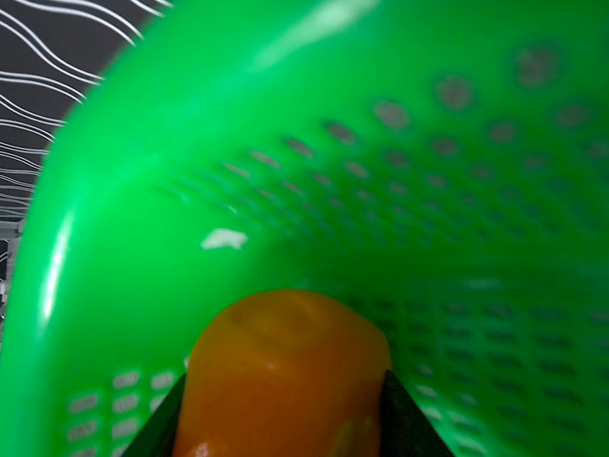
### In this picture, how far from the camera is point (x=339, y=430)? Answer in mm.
71

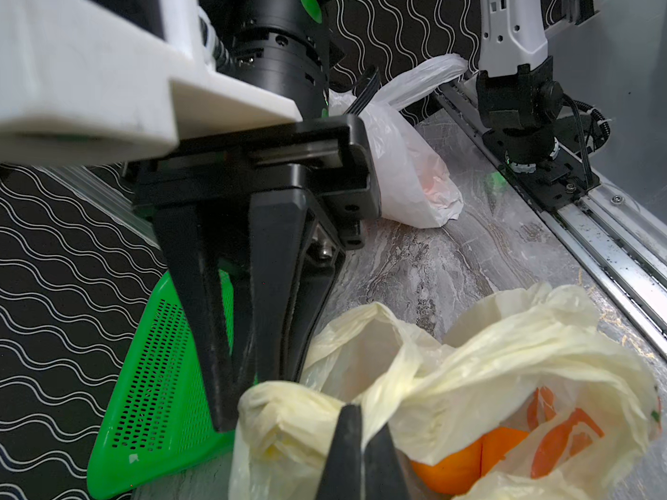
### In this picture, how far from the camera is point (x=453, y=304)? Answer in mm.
396

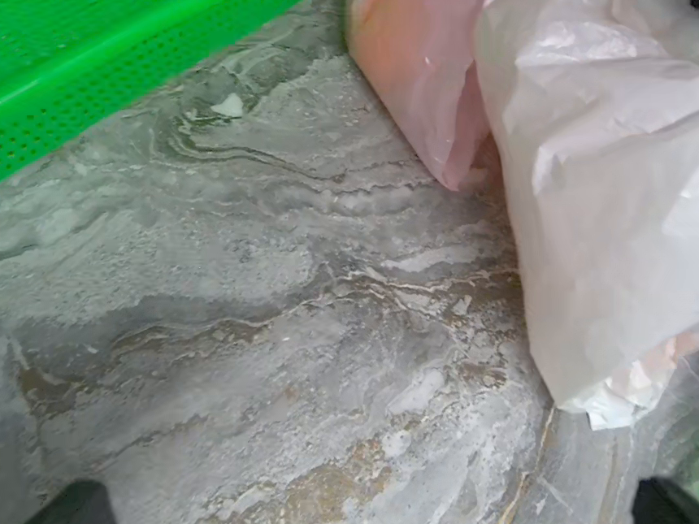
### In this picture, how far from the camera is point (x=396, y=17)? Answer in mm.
359

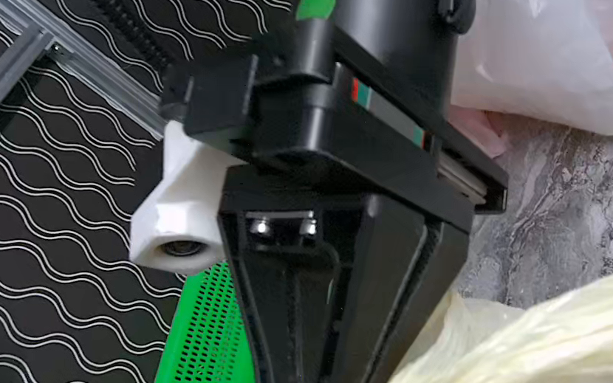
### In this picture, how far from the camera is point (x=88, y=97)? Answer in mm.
833

